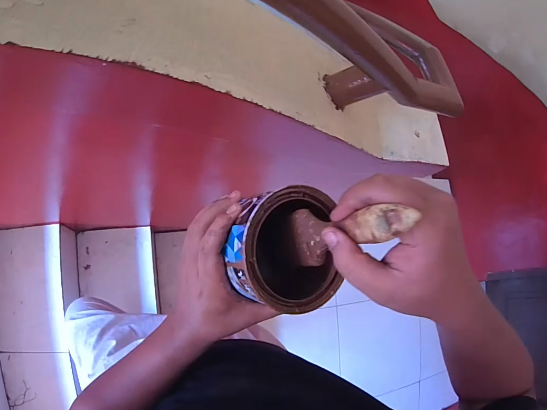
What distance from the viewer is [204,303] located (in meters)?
0.280

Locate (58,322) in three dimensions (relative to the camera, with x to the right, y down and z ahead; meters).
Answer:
(-0.691, 0.365, 0.832)

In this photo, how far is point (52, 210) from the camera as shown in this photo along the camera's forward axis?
883 millimetres

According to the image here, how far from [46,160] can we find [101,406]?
0.868 meters

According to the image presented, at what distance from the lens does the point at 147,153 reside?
3.578 feet

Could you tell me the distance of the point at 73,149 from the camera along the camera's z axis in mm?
893

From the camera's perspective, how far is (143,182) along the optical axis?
1.130 m

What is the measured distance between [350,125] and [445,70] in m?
0.236

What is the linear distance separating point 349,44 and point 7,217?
1111 millimetres

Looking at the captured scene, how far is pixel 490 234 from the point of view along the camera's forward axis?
74.87 inches

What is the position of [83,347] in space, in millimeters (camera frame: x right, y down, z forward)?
(-375, 277, 517)

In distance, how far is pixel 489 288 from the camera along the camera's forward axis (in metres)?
1.721

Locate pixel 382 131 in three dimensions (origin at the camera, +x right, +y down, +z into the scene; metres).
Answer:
(0.220, -0.152, 0.622)

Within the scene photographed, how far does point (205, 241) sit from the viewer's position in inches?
10.29

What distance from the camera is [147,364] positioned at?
0.958 ft
